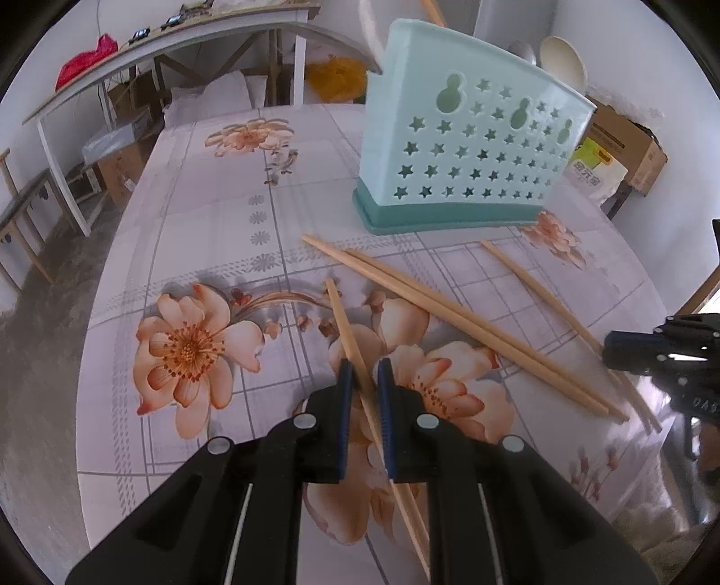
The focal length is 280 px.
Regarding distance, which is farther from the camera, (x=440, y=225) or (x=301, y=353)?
(x=440, y=225)

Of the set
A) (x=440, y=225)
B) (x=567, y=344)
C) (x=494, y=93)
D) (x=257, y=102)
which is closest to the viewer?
(x=494, y=93)

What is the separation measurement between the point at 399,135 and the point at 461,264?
3.74 inches

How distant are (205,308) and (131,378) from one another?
62mm

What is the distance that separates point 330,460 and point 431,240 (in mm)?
164

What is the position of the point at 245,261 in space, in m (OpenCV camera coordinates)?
(-0.073, -0.026, 0.163)

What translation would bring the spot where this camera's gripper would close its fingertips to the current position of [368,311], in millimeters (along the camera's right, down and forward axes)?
(4, -30, 21)

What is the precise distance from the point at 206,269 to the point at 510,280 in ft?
0.684

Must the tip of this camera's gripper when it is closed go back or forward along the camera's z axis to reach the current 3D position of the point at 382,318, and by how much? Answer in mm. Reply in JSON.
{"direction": "forward", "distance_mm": 19}

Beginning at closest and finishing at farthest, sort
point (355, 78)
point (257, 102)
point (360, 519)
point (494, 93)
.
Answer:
point (360, 519), point (494, 93), point (257, 102), point (355, 78)

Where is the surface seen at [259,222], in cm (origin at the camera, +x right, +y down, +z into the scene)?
(-7.3, -5.8, 18.5)

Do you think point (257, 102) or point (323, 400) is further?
point (257, 102)

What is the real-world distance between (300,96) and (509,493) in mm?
967

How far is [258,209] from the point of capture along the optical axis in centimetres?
19.4

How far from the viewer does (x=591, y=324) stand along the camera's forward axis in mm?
165

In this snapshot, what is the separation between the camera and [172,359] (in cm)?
12.1

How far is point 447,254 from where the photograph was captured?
0.605 ft

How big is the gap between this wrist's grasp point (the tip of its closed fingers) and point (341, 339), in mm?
21

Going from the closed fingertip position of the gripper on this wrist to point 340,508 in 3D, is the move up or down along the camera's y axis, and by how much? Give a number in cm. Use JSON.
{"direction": "down", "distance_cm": 5.0}

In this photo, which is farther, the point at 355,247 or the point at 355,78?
the point at 355,78

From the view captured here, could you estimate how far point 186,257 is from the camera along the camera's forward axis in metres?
0.160

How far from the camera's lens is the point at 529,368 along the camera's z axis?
0.136m

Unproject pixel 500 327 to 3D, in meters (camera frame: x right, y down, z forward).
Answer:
(0.085, 0.015, 0.154)

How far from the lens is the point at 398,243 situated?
0.185 m

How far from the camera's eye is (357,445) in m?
0.109

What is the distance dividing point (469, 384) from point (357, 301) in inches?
2.99

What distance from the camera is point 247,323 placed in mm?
139
